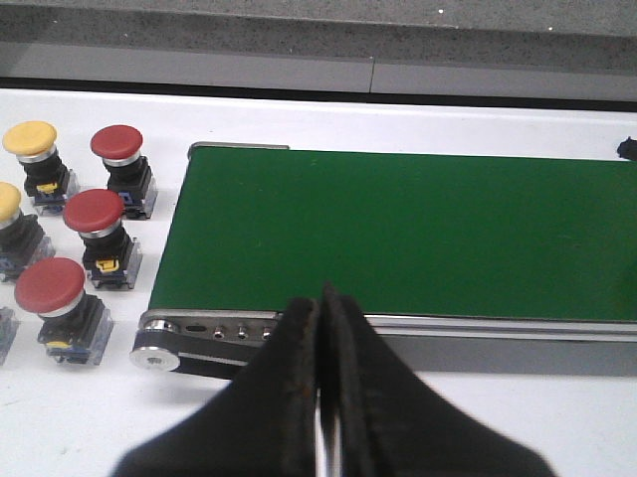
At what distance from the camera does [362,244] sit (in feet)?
1.069

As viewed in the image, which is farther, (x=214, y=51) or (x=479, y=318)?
(x=214, y=51)

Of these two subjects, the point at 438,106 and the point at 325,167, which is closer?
the point at 325,167

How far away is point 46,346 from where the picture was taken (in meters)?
0.308

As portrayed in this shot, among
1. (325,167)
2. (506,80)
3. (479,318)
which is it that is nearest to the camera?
(479,318)

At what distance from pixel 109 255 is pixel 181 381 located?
102 mm

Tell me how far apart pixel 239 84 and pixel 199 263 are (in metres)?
0.296

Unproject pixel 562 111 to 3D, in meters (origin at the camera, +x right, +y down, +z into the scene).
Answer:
(0.278, -0.120, 0.563)

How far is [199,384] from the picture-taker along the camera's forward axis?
0.328 m

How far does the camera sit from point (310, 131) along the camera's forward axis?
517mm

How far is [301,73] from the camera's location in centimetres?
53.4

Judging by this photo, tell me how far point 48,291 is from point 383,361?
26.5 centimetres

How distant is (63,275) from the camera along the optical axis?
29.4 cm

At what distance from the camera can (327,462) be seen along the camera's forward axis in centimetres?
8.8

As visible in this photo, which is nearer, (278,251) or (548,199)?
(278,251)

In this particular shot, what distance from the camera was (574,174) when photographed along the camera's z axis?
0.384 meters

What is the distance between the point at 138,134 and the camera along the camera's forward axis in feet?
1.260

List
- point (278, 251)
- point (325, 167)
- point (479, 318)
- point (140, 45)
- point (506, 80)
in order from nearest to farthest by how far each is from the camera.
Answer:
point (479, 318)
point (278, 251)
point (325, 167)
point (140, 45)
point (506, 80)

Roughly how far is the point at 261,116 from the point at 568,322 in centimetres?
36.1

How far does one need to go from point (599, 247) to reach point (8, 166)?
19.59 inches

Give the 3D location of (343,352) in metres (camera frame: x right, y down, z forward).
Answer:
(0.004, 0.024, 0.087)

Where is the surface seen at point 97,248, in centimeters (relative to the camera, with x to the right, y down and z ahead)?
(-15.5, 2.3, 34.3)

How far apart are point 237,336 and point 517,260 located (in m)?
0.186
